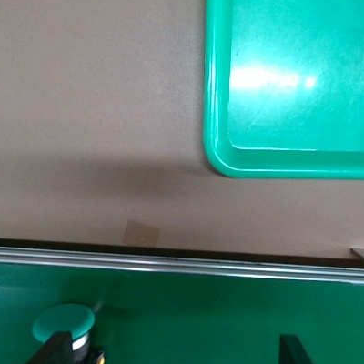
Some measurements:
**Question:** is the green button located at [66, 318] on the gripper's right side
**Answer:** No

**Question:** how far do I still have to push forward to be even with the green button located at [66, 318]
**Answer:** 3 in

